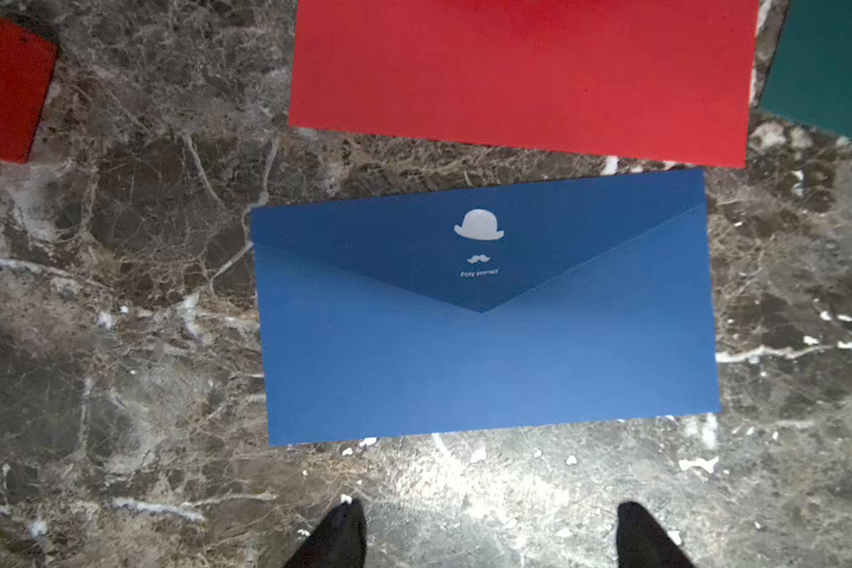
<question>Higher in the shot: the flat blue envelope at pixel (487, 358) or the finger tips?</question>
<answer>the flat blue envelope at pixel (487, 358)</answer>
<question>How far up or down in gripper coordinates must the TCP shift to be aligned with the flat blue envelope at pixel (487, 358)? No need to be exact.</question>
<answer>down 4 cm</answer>
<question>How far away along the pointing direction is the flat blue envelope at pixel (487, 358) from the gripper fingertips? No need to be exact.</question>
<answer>11 cm</answer>
